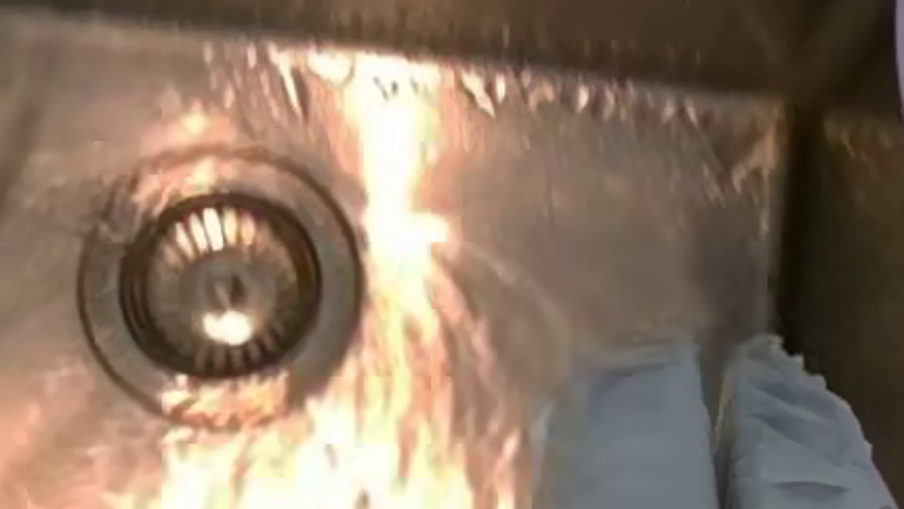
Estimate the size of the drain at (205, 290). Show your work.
True size ≈ 11.8 cm
Edge pixels: (80, 290), (356, 290)
Size in the image = 356 - 80 = 276 px
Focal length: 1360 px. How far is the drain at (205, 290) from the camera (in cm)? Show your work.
Depth = focal length * true size / size in the image = 1360 * 11.8 / 276 = 58.1 cm
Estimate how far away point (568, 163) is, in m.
0.610
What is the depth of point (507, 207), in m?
0.606
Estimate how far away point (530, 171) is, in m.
0.608
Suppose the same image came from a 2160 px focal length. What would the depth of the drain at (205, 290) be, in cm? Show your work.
Depth = focal length * true size / size in the image = 2160 * 11.8 / 276 = 92.3 cm
